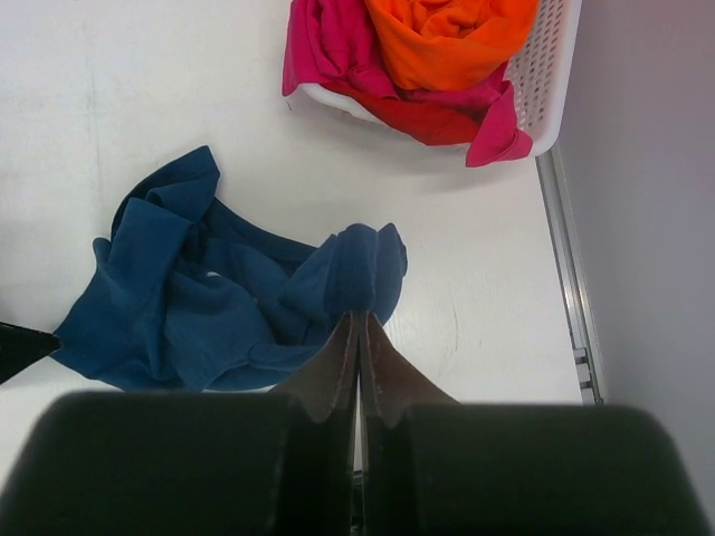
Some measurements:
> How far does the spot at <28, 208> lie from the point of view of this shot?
0.454m
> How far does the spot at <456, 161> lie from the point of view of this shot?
0.523m
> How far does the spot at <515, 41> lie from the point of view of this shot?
0.471m
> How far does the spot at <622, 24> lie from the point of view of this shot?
0.452m
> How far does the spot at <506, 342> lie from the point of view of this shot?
0.498m
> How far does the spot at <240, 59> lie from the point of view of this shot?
0.507m
